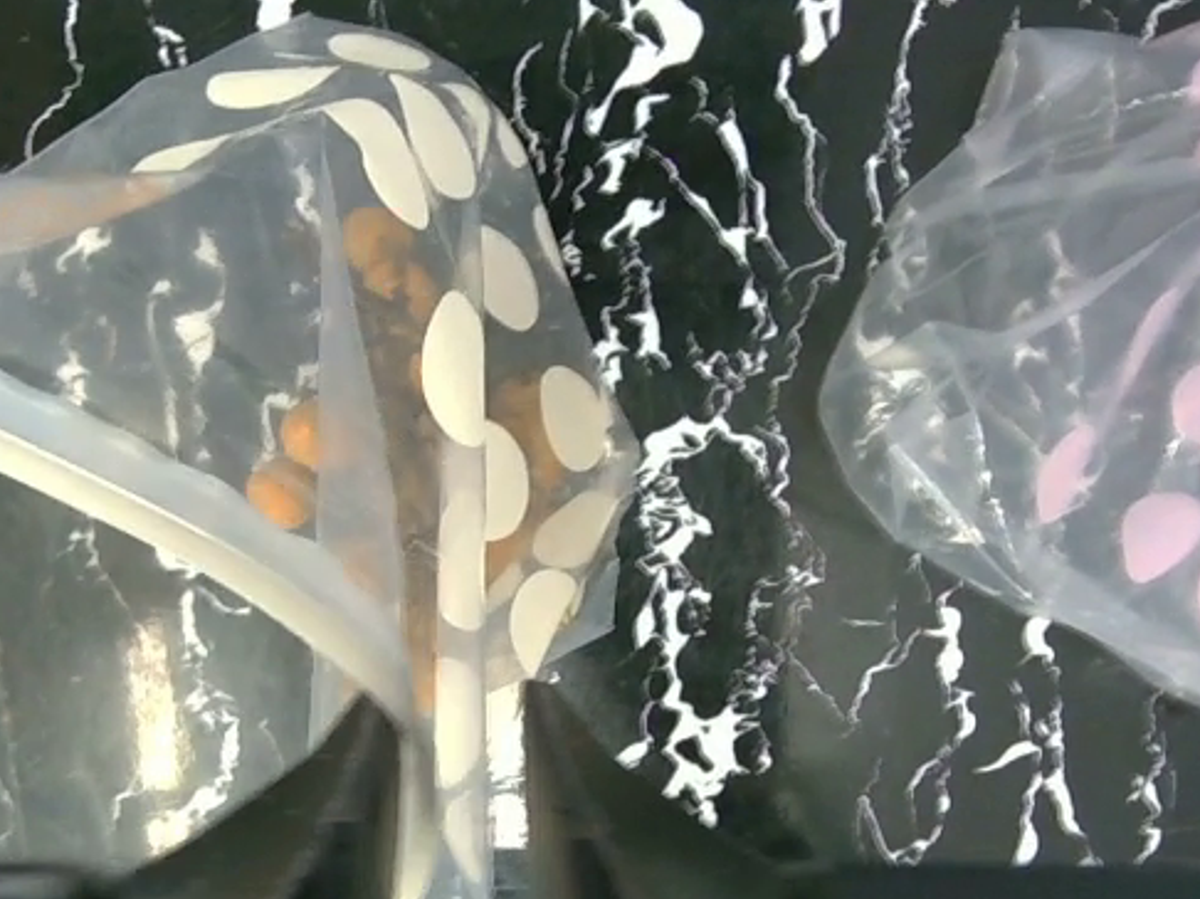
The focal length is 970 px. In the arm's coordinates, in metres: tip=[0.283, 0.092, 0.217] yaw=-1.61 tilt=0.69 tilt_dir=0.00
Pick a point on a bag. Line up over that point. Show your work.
Bag: pixel (1040, 379)
Spot straight below the gripper: (484, 527)
Gap right in the image ≈ 0.149 m
Gap up in the image ≈ 0.051 m
Image right, in the arm's axes = (cos(yaw), sin(yaw)) = (cos(-1.61), sin(-1.61)) = (-0.039, -0.999)
Image up, in the arm's axes = (-sin(yaw), cos(yaw)) = (0.999, -0.039)
Move = gap right · image right + gap up · image up = 0.149 · (-0.039, -0.999) + 0.051 · (0.999, -0.039) = (0.045, -0.151) m
New position = tip + move = (0.283, 0.092) + (0.045, -0.151) = (0.328, -0.059) m
Distance to move = √(0.045² + (-0.151)²) = 0.158 m
Lined up before the move (within 0.02 m)? 0.158 ≥ 0.02, so no
